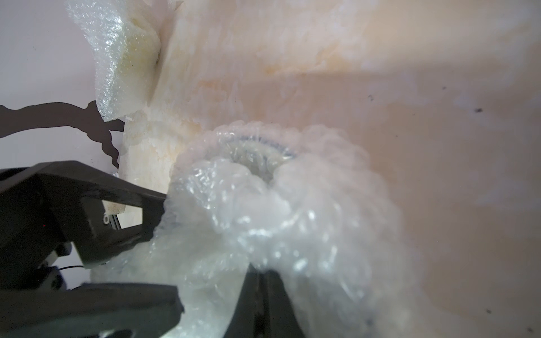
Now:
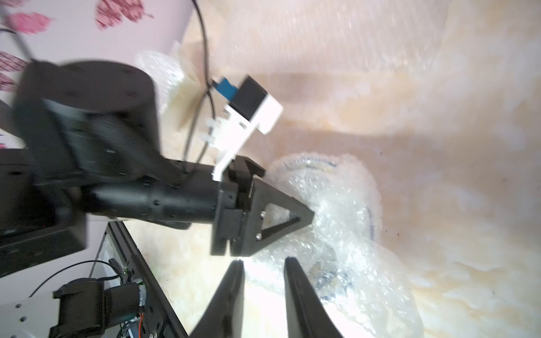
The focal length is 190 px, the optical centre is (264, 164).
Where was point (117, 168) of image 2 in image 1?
moved
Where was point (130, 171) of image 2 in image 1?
moved
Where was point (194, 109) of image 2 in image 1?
[158, 72]
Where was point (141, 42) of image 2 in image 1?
out of view
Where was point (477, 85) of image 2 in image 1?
out of view
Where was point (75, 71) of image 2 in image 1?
moved
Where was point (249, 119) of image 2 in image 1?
moved
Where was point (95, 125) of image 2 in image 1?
moved
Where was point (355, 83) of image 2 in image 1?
out of view
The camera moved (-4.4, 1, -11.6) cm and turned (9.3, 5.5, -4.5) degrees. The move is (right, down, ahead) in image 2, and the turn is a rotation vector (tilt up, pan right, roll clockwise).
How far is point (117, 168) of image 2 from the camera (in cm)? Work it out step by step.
Same point in image 1: it moved, so can't triangulate
Estimated depth: about 12.9 cm
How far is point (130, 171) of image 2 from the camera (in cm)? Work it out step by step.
Same point in image 1: it moved, so can't triangulate
Estimated depth: about 13.4 cm
